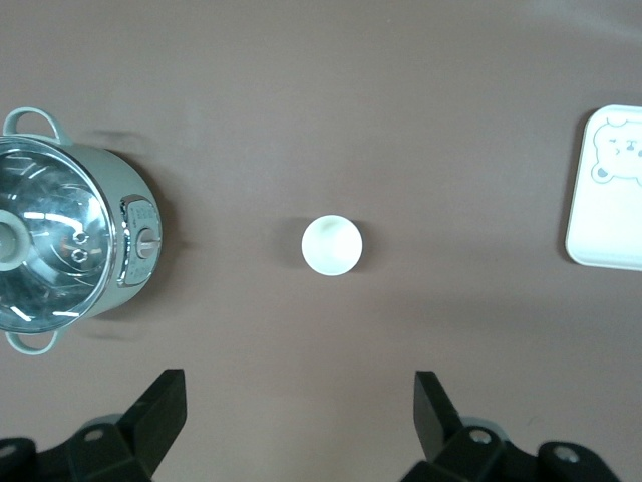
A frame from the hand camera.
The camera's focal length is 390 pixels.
- the grey-green lidded pot at [70, 246] camera range: 50.1 centimetres
- the grey-green lidded pot at [70, 246] / the point at [592, 299] distance: 73.1 centimetres
- lens-to-point at [220, 193] distance: 58.3 centimetres
- the point at [592, 299] z distance from camera: 56.7 centimetres
